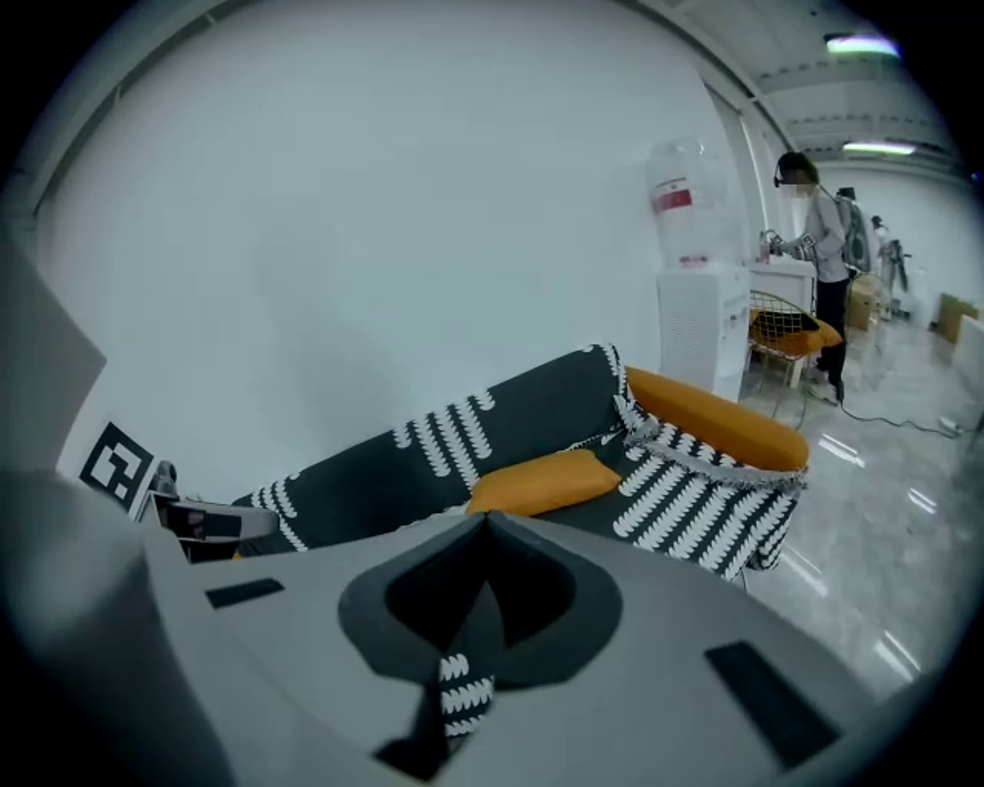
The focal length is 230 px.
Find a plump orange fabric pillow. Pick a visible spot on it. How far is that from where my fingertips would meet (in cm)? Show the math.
Where the fingertips would meet: pixel (475, 506), depth: about 10.7 cm
Plump orange fabric pillow: pixel (561, 480), depth: about 49.6 cm
Ahead = object depth - fingertip depth = 49.6 - 10.7 = 38.9 cm
Right of the fingertips: about 17.0 cm
Down from the fingertips: about 13.5 cm
Distance = sqrt(ahead^2 + right^2 + down^2) = sqrt(38.9^2 + 17.0^2 + 13.5^2) = 44.5 cm
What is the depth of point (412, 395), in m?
0.65
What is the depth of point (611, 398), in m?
0.72
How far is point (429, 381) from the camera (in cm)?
64.8
